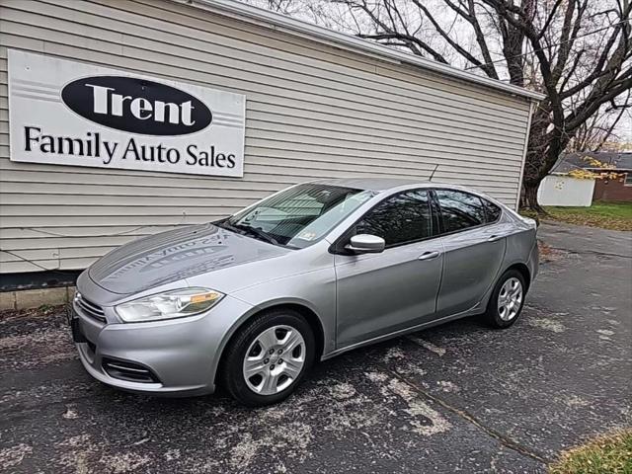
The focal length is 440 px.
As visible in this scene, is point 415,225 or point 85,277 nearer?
point 85,277

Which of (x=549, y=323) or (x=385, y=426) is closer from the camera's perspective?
(x=385, y=426)

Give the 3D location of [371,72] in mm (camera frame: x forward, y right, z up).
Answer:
(6410, 817, 2407)

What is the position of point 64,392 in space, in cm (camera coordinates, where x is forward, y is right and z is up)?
(286, -164, -102)

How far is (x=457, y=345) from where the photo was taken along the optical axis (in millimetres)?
3963

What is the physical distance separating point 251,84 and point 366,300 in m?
3.44

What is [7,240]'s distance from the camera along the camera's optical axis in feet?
13.8

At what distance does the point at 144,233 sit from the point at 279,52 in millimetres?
2770

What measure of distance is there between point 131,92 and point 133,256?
7.84 feet

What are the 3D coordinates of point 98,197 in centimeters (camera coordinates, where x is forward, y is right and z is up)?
(462, -230, 42)

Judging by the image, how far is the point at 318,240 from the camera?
3041 mm

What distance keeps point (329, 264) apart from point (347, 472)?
125cm

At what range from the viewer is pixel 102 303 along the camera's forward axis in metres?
2.53

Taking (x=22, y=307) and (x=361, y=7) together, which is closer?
(x=22, y=307)

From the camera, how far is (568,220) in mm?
18453

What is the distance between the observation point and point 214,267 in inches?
105

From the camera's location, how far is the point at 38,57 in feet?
13.4

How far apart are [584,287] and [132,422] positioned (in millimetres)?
6418

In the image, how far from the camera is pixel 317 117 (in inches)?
236

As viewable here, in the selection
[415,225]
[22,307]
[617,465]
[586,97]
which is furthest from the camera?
[586,97]

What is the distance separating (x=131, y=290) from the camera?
253 centimetres

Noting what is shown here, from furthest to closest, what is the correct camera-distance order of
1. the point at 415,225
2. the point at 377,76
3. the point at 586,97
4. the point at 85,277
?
the point at 586,97, the point at 377,76, the point at 415,225, the point at 85,277

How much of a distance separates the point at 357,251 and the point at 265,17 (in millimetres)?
3551
